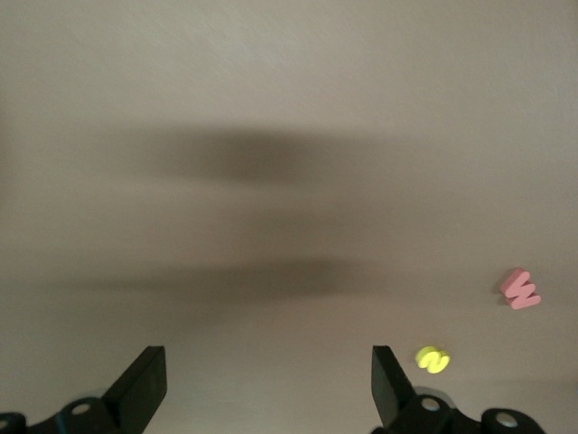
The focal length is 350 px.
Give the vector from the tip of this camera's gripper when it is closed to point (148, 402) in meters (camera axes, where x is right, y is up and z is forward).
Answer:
(-0.044, -0.007, -0.032)

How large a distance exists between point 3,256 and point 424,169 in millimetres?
288

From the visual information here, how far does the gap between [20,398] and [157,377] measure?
211mm

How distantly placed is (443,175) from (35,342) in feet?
1.038

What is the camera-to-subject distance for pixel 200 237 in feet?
0.786

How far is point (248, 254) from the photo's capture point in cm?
24.8

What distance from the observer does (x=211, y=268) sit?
249 mm

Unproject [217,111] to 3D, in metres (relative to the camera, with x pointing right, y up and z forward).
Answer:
(-0.046, 0.067, 0.213)

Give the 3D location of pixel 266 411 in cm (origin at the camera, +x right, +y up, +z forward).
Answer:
(-2.1, -16.4, 30.0)

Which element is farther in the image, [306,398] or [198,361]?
[306,398]

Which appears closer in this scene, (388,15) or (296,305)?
(388,15)

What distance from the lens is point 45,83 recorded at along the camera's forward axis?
0.198m

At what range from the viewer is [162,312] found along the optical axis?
0.256m

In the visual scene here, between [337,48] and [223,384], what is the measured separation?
0.861ft

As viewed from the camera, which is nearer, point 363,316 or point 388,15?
point 388,15

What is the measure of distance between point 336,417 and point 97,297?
0.225 metres

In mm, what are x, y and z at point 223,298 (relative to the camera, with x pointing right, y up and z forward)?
(-50, -57, 258)

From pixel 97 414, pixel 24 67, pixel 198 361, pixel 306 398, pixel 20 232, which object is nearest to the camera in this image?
pixel 97 414

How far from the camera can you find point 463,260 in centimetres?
27.0

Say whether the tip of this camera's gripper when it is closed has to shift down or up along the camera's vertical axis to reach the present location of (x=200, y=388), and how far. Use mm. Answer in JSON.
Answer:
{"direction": "down", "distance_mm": 74}

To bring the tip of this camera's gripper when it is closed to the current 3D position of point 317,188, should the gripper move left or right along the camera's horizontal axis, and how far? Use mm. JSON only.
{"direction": "right", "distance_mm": 28}

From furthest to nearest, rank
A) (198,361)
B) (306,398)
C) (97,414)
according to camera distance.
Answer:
(306,398)
(198,361)
(97,414)

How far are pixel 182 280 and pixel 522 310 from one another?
0.915 feet

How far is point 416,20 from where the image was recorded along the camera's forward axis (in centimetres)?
20.8

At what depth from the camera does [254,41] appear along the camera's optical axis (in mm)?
202

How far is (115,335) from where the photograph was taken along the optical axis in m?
0.258

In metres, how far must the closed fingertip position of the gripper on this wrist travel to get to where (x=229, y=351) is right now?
0.123
